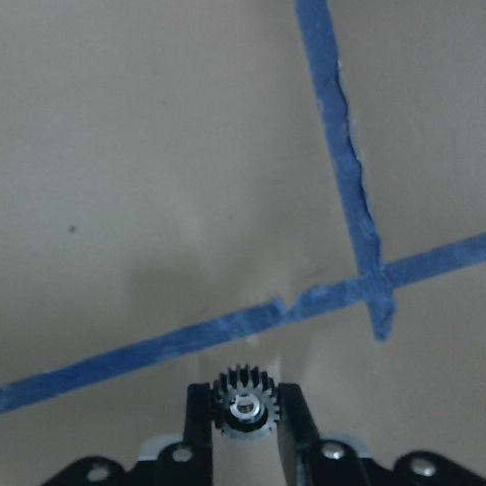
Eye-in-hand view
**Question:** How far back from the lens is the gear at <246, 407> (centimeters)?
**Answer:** 14cm

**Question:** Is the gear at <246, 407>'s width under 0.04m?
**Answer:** Yes

